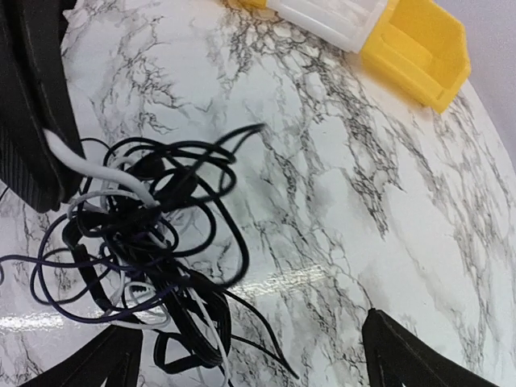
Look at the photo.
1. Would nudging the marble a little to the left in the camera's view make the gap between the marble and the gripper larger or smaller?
smaller
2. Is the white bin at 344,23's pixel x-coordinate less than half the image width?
no
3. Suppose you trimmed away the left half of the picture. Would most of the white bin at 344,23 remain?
yes
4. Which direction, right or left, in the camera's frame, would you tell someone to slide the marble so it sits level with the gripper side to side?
left
